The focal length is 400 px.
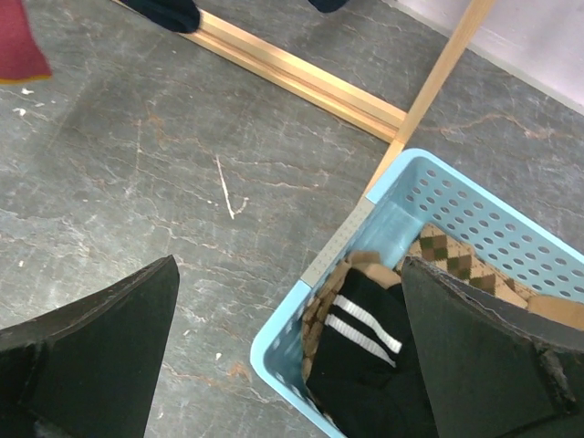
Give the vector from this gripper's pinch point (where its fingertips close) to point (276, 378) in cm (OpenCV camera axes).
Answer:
(-0.9, 8.3, 9.8)

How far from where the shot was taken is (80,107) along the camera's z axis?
1.313 ft

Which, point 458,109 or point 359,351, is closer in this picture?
point 359,351

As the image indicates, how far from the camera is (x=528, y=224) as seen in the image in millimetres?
296

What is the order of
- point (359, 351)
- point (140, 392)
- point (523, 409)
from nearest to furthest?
point (523, 409) < point (140, 392) < point (359, 351)

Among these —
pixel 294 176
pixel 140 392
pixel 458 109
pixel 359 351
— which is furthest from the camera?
pixel 458 109

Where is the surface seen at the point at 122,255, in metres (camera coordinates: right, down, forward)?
(-0.150, 0.033, 0.350)

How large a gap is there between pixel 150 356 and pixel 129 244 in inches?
10.12

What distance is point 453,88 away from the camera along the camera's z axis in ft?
1.447

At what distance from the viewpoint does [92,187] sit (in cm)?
37.1

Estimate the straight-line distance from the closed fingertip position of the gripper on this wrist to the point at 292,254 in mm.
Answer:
212

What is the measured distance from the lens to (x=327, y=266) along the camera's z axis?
0.272m

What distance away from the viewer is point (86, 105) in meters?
0.401

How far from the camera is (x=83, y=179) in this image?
37.3 centimetres

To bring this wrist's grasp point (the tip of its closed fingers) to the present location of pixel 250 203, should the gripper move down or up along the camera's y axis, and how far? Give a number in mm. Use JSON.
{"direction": "up", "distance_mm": 32}

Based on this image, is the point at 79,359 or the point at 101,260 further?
the point at 101,260

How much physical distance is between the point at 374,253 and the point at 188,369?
0.613ft

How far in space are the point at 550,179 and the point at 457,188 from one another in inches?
6.66

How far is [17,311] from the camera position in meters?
0.328

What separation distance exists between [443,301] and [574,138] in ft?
1.425

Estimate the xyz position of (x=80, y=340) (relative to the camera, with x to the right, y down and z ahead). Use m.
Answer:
(-0.044, 0.025, 0.081)

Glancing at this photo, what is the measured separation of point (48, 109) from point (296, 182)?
261 millimetres

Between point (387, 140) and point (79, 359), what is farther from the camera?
point (387, 140)

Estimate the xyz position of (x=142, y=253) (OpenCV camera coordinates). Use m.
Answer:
(-0.133, 0.030, 0.352)

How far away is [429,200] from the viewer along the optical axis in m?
0.345

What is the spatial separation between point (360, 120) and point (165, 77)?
0.212 metres

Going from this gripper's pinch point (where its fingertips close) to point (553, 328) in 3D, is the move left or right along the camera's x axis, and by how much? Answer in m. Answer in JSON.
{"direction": "right", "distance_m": 0.055}
